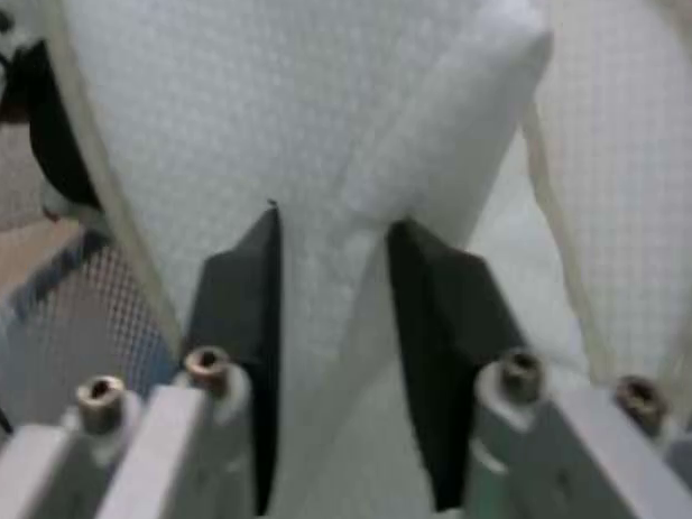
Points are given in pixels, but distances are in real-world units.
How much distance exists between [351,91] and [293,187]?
20 millimetres

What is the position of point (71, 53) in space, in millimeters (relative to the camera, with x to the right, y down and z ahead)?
(-68, -38, 128)

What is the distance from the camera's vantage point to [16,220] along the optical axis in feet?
2.207

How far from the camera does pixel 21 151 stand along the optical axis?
2.481 feet

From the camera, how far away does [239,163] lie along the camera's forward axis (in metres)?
0.123

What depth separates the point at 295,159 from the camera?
0.121 meters

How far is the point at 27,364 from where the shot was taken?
0.467ft

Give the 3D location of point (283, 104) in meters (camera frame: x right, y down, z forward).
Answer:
(-0.014, -0.026, 0.120)

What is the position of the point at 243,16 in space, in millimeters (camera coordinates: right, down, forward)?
(-23, -41, 120)

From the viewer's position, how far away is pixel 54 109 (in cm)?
13.9

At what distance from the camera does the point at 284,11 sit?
0.118 m

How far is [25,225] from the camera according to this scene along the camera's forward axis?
0.669 metres

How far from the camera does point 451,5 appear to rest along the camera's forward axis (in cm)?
10.9
